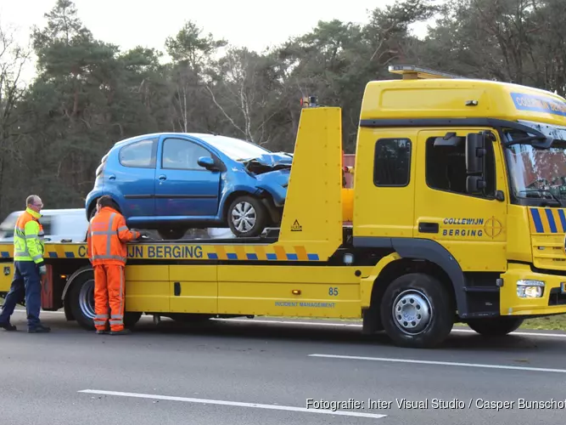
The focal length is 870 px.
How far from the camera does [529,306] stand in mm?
9228

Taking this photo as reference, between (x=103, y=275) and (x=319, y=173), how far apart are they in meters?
3.33

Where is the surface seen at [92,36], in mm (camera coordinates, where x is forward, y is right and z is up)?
(52053, -11457, 10515)

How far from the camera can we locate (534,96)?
9745 mm

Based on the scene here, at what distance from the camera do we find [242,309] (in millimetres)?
10927

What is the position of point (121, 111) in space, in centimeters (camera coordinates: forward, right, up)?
(5069, -942, 587)

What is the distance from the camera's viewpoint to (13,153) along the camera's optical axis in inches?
1982

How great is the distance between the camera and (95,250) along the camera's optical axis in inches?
454

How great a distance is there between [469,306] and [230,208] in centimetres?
331

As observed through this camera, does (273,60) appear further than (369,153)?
Yes

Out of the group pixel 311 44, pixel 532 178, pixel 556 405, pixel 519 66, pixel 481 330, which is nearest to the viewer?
pixel 556 405

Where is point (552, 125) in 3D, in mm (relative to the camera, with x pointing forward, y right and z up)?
(9762, 3026, 975)

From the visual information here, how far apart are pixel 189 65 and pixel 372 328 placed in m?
45.8

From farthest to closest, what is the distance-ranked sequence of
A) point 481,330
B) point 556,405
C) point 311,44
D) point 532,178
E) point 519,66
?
point 311,44, point 519,66, point 481,330, point 532,178, point 556,405

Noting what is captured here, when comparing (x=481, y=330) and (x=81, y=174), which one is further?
(x=81, y=174)

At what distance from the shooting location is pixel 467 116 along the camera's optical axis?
951 centimetres

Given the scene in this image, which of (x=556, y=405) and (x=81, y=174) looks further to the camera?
(x=81, y=174)

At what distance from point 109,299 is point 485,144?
17.5 ft

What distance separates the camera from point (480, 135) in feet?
30.3

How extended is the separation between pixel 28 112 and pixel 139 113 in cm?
638

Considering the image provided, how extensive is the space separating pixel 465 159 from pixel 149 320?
6658 mm

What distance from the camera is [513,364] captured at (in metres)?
8.85

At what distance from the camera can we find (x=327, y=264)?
10558mm
